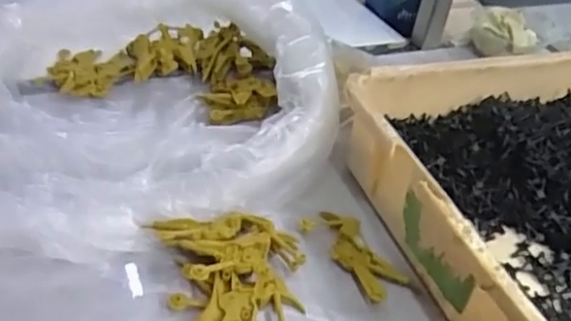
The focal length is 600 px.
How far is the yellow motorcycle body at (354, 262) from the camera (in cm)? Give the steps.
Endpoints: (302, 218), (384, 300)
True size ≈ 9.7 cm
Size in the image = √((384 − 302)² + (300 − 218)²) = 116 px
Depth = focal length × true size ÷ size in the image = 600 × 9.7 ÷ 116 = 50.2 cm
